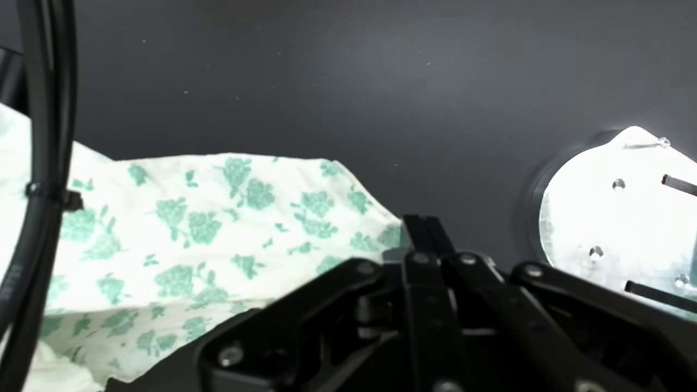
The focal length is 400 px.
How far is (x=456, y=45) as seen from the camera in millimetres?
390

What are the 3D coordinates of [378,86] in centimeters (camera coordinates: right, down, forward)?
(2.7, -10.7, 38.2)

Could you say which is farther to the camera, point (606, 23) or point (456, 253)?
point (606, 23)

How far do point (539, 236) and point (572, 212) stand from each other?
40mm

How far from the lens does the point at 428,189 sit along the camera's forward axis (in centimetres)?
39.4

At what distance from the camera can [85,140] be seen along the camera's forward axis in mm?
352

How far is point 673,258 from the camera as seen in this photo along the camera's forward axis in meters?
0.409

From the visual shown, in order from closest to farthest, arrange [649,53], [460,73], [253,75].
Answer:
[253,75] → [460,73] → [649,53]

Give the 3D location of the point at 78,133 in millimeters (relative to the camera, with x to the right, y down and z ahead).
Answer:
(-239, -57, 351)

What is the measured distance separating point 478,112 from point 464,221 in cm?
10.9

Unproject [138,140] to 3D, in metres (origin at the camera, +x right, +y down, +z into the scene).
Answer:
(-0.190, -0.051, 0.358)

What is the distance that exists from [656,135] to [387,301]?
0.443m

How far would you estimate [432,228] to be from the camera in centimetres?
15.4

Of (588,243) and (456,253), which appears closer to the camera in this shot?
(456,253)

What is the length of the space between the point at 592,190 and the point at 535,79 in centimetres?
12.5

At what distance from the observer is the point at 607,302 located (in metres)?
0.105

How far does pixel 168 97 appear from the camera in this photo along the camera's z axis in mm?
359

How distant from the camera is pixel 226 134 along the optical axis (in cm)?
36.7

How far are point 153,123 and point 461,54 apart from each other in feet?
0.972

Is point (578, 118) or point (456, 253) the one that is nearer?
point (456, 253)

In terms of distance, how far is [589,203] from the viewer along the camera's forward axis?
15.62 inches

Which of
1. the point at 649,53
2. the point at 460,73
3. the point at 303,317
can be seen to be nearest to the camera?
the point at 303,317
